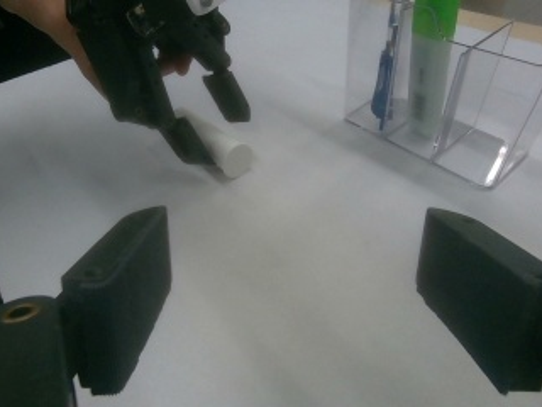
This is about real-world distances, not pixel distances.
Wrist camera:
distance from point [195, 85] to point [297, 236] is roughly 21.9 centimeters
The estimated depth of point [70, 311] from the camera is 6.3 centimeters.
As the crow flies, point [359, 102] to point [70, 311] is 26.4 centimeters.
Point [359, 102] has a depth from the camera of 28.6 centimeters.
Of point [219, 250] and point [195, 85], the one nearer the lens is point [219, 250].
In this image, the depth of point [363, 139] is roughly 29.1 centimeters.
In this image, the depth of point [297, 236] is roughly 23.0 centimeters.
